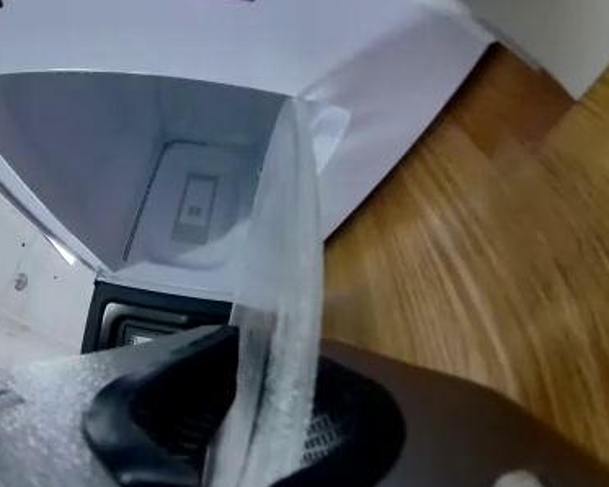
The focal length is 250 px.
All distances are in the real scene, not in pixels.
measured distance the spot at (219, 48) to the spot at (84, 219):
0.231 m
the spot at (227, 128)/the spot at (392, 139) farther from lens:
the spot at (227, 128)
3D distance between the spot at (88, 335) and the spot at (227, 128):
0.390 m
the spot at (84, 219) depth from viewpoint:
0.180 m
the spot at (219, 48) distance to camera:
0.054 m
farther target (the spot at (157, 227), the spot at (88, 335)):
the spot at (157, 227)
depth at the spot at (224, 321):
0.306 m
